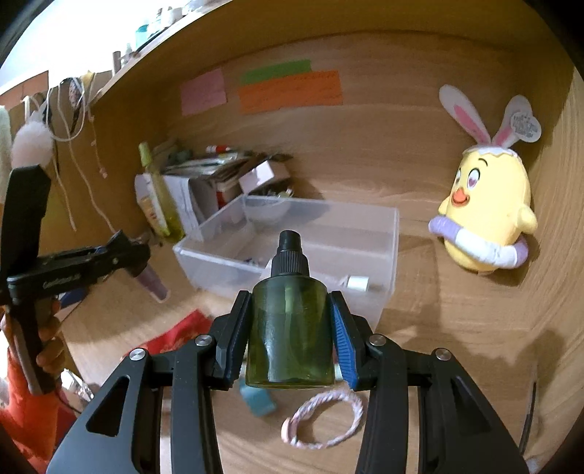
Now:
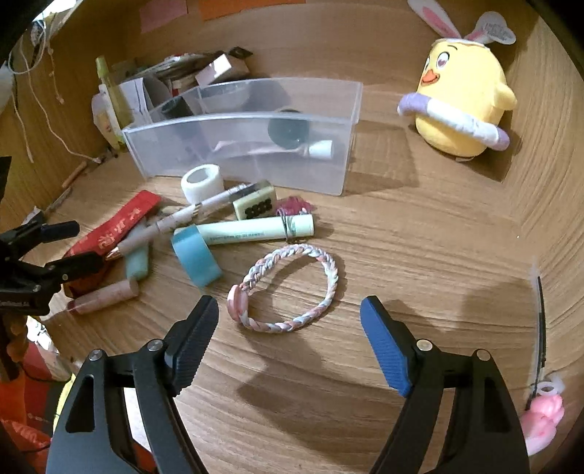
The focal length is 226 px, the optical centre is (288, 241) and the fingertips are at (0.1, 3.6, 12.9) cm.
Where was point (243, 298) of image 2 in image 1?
[293, 428]
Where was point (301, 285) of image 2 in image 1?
[334, 417]
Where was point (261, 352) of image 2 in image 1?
[302, 459]
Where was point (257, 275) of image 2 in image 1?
[303, 413]
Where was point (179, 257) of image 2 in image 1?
[243, 396]
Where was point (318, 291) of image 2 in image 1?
[347, 421]
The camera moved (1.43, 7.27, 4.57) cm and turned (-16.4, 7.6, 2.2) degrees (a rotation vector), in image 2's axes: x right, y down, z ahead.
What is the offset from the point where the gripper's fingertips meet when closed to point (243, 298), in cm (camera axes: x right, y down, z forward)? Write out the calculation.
Match in image 1: (293, 428)
Lens distortion: too large to triangulate
Estimated depth ~ 12.5 cm
Right of the camera ~ -2.6 cm
Down from the camera ~ 3.3 cm
From the fingertips = (right, down, depth) - fingertips = (-2.6, 3.3, 12.5) - (0.1, 3.6, 12.9) = (-2.7, -0.3, -0.4) cm
Between the fingers? maybe
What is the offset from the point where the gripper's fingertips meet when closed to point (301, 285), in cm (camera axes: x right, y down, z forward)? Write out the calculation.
Match in image 1: (334, 417)
Lens distortion: too large to triangulate
Estimated depth ~ 14.0 cm
Right of the camera = (x - centre x) * depth / focal length = (301 - 288) * 14.0 / 226 = 0.8 cm
Down from the camera = (y - centre y) * depth / focal length = (285 - 241) * 14.0 / 226 = 2.7 cm
From the fingertips = (right, down, depth) - fingertips = (0.8, 2.7, 14.0) - (0.1, 3.6, 12.9) = (0.7, -0.9, 1.1) cm
Between the fingers? maybe
